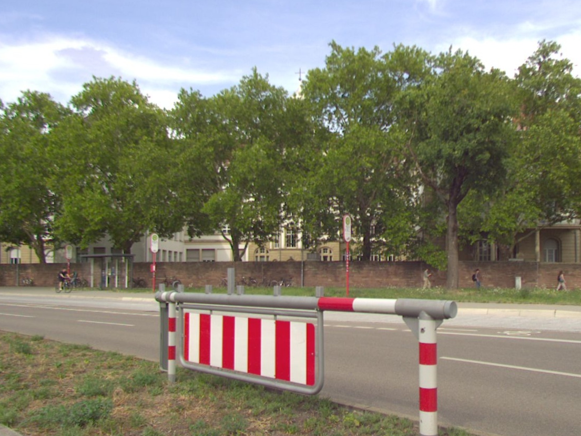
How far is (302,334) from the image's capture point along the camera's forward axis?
10336 millimetres

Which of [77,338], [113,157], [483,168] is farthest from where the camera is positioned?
[113,157]

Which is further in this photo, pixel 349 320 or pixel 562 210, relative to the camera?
pixel 562 210

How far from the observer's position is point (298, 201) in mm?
38231

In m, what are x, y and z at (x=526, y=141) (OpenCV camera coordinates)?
(17.35, -5.49, 37.45)

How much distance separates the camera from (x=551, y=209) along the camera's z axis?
148 feet

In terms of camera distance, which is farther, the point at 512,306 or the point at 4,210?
the point at 4,210

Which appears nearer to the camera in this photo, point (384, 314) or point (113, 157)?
point (384, 314)

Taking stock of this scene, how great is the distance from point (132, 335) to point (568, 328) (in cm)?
924

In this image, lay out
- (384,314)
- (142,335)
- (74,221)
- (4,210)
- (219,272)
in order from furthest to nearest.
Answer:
(4,210) → (219,272) → (74,221) → (384,314) → (142,335)

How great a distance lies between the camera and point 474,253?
169 feet

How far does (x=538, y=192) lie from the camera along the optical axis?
38.2m

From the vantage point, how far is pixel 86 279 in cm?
5019

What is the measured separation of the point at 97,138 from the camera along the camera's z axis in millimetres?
44010

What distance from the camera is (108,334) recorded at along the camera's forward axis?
11211 mm

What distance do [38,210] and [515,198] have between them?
39122 mm

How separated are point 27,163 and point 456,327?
46064 mm

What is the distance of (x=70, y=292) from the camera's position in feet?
131

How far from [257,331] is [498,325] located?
5745mm

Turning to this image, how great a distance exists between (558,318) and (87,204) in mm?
36875

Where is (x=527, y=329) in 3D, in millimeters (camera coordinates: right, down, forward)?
(5208, 2369, 10931)

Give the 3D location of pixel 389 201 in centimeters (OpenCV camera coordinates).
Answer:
(809, -128, 4216)

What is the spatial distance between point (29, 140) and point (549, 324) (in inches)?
1922
